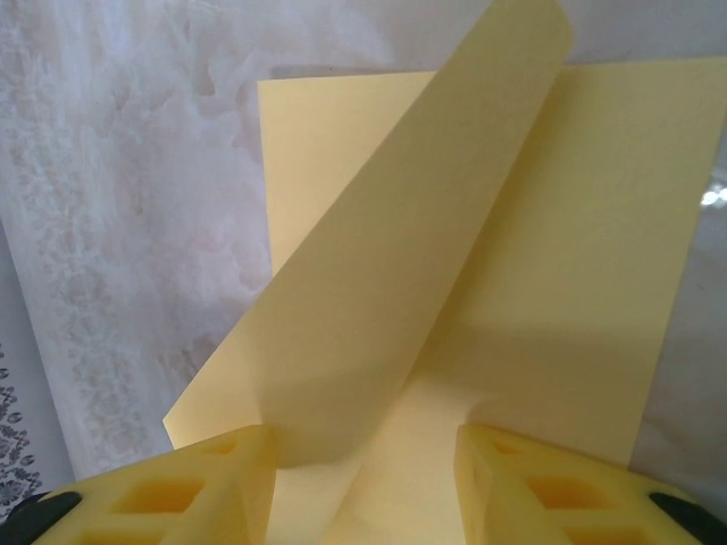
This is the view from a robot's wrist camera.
How far does the camera sit from the yellow paper sheet at x=543, y=345? I need it in millimetres. Answer in a sentence.

It's roughly 79 mm from the lens.

The yellow paper sheet at x=543, y=345 is on the left or the right of the end effector? Tell me briefly.

Right, no doubt.

Based on the wrist camera, what up or down move of the end effector aligns it with the yellow paper sheet at x=543, y=345? I need it in millimetres. Answer in a sentence.

Shift 27 mm up to line up.

